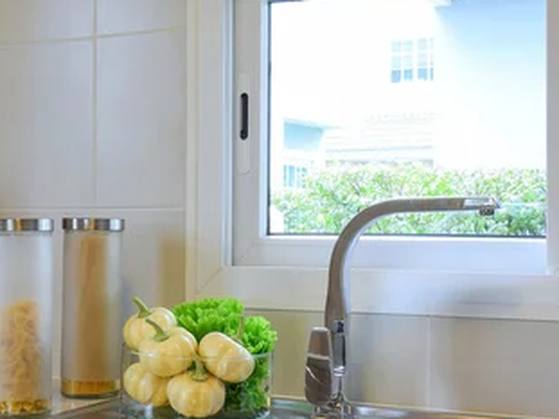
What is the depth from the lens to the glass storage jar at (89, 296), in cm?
163.9
